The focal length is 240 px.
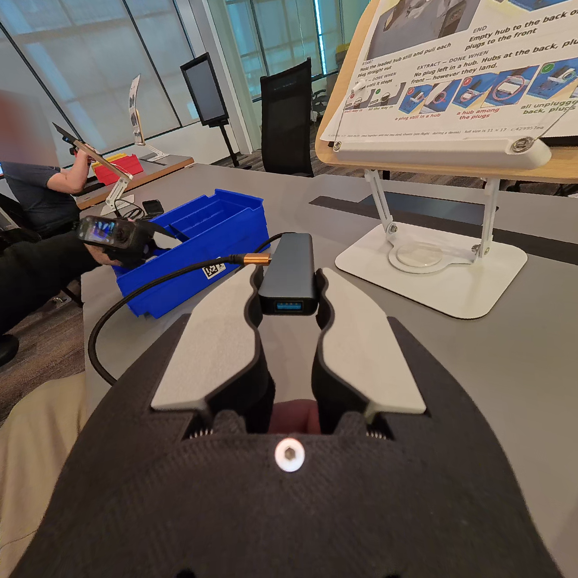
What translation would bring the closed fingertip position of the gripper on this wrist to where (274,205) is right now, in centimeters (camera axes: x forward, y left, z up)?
(55.8, 4.2, 23.1)

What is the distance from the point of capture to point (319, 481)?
4.6 cm

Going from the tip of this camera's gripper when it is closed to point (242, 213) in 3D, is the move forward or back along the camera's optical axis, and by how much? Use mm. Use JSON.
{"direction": "forward", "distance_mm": 297}

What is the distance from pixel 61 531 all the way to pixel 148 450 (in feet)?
0.051

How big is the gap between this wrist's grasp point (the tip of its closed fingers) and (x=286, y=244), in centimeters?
4.0

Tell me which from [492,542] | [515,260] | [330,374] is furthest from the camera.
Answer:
[515,260]

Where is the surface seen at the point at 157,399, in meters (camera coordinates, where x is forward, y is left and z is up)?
(0.063, 0.034, -0.029)

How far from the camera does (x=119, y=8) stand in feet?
11.136

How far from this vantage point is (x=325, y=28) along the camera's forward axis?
4.918 meters

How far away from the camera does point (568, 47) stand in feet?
0.605

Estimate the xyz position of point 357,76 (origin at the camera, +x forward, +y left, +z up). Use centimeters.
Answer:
(32.7, -9.2, 28.6)

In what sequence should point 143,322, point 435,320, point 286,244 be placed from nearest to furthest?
point 286,244
point 435,320
point 143,322

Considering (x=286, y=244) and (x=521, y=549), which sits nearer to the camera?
(x=521, y=549)

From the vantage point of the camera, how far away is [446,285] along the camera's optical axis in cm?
32.4

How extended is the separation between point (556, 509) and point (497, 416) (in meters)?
0.060

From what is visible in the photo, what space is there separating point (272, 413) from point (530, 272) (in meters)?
0.364

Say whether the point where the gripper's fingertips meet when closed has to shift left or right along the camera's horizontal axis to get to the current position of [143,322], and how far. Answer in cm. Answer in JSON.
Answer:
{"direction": "left", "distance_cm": 26.2}

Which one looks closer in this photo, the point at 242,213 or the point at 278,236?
the point at 242,213

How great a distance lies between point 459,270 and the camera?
1.104 ft

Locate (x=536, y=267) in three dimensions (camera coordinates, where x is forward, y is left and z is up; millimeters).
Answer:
(313, -319, 27)

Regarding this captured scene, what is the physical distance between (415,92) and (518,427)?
13.35 inches

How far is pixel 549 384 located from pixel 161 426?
31.2cm

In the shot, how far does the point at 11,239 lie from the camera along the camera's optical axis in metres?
1.310

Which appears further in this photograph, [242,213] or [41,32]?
[41,32]

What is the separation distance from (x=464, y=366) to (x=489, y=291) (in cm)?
11.6

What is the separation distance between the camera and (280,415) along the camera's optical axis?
255 mm

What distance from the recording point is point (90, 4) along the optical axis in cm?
323.4
